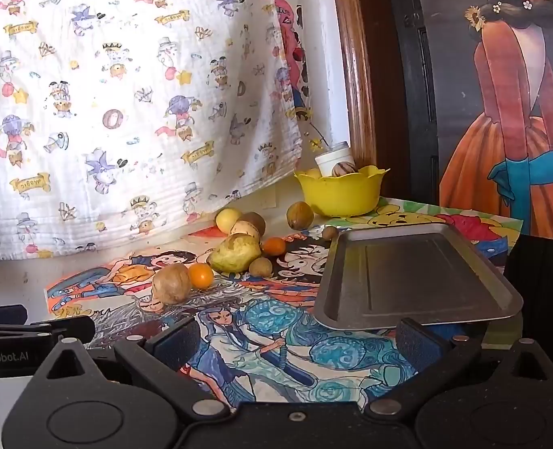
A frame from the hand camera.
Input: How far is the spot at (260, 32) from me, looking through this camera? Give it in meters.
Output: Close to 0.602 meters.
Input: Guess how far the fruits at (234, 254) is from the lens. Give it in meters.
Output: The fruits at (234, 254) sits about 0.388 meters away.
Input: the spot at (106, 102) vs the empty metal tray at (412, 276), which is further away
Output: I'd go with the spot at (106, 102).
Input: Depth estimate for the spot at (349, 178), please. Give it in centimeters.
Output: 57.5 centimeters from the camera.
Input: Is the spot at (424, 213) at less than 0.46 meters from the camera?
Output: No.
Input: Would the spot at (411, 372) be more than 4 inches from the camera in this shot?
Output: Yes.
